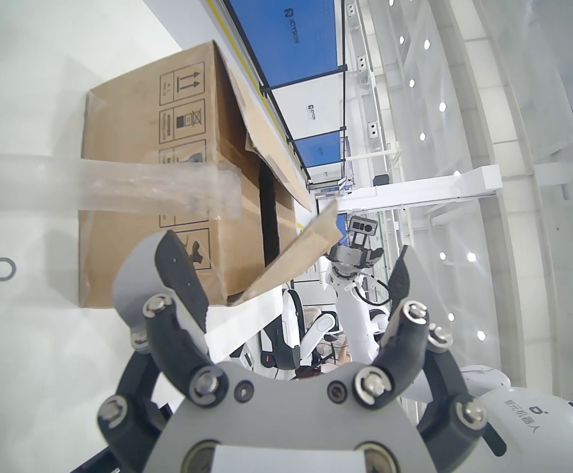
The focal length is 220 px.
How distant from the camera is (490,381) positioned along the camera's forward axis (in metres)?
0.42

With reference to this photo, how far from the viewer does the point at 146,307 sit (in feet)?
0.26

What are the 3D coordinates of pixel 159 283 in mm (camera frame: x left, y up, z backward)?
(49, -18, -85)

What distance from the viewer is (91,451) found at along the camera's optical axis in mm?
199

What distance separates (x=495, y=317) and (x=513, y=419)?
6.03 metres

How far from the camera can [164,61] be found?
0.660ft

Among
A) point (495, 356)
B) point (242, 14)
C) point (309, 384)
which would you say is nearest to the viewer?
point (309, 384)

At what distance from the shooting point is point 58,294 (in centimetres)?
19.5

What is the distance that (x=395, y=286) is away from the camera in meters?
0.10

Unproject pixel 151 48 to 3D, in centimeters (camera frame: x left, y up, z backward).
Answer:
(21.4, 29.5, -33.1)

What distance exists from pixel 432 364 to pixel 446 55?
6.36 meters

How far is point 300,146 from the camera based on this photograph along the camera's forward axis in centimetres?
442.5

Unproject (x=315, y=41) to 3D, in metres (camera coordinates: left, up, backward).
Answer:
(-0.321, 2.185, -2.370)

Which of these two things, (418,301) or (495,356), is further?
(495,356)

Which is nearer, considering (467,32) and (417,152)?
(467,32)

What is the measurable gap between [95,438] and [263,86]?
11.913ft

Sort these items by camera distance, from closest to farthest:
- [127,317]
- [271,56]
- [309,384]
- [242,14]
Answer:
1. [309,384]
2. [127,317]
3. [242,14]
4. [271,56]

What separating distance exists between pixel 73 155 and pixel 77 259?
0.11 m

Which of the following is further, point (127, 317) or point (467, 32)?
point (467, 32)

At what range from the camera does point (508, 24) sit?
2.89m

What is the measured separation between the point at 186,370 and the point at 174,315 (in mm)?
20

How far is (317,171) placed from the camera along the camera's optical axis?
5531mm

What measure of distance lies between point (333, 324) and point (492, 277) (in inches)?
181.26
